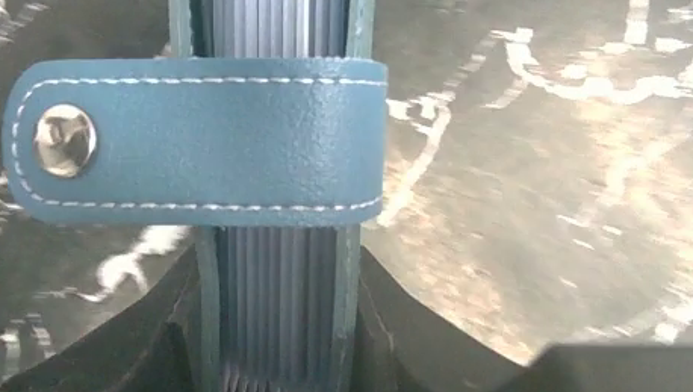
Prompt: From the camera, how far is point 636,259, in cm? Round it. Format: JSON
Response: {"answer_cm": 19}

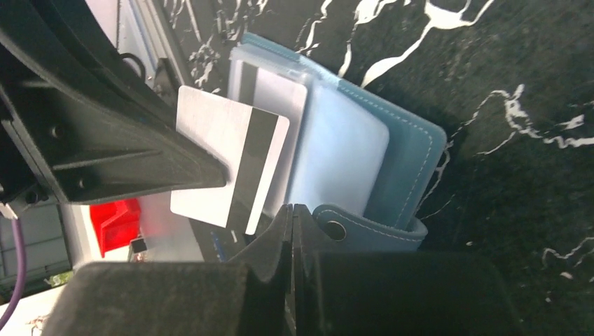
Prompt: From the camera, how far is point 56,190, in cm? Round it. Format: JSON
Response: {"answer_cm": 15}

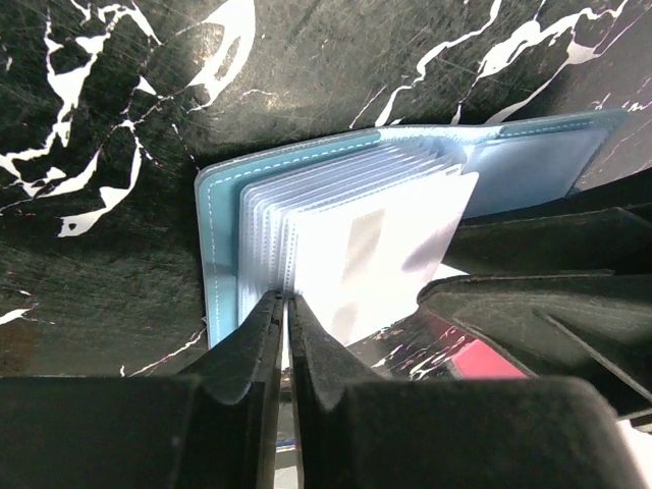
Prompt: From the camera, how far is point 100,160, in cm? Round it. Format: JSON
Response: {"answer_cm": 10}

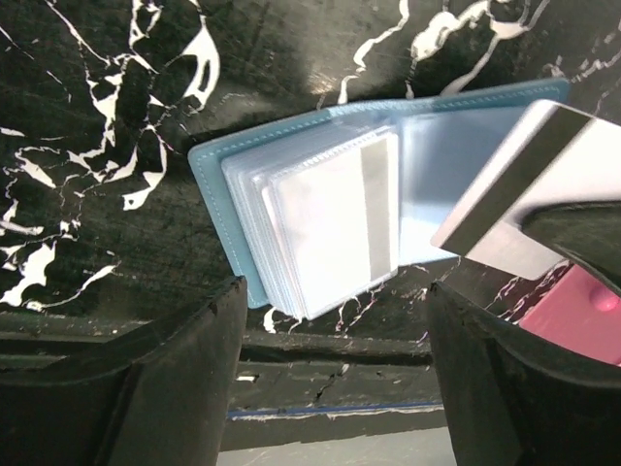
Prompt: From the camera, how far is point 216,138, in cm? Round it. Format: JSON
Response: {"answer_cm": 17}

